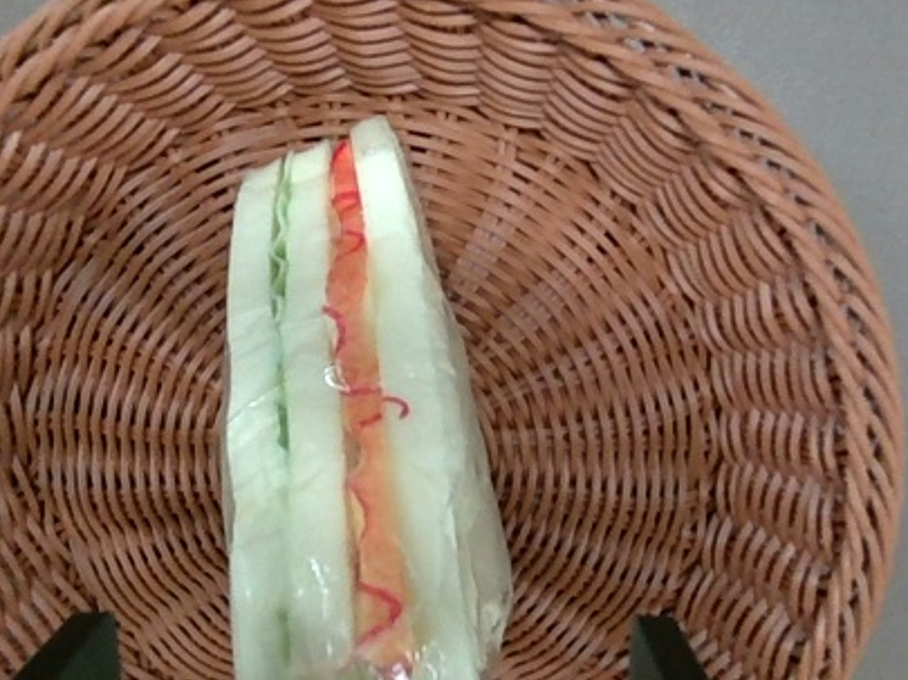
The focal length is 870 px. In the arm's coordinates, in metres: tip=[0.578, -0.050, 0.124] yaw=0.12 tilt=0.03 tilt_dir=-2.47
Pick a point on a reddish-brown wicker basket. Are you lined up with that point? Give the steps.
Reddish-brown wicker basket: at (660, 288)
Where the gripper would land: (382, 623)
Gap right in the image ≈ 0.076 m
Gap up in the image ≈ 0.051 m
Image right, in the arm's axes = (cos(yaw), sin(yaw)) = (cos(0.12), sin(0.12)) = (0.993, 0.120)
Image up, in the arm's axes = (-sin(yaw), cos(yaw)) = (-0.120, 0.993)
Move = gap right · image right + gap up · image up = 0.076 · (0.993, 0.120) + 0.051 · (-0.120, 0.993) = (0.069, 0.060) m
Goal = tip + move = (0.578, -0.050) + (0.069, 0.060) = (0.647, 0.010) m
Distance to move = √(0.069² + 0.060²) = 0.091 m
Lined up (within 0.02 m)? 0.091 ≥ 0.02, so no
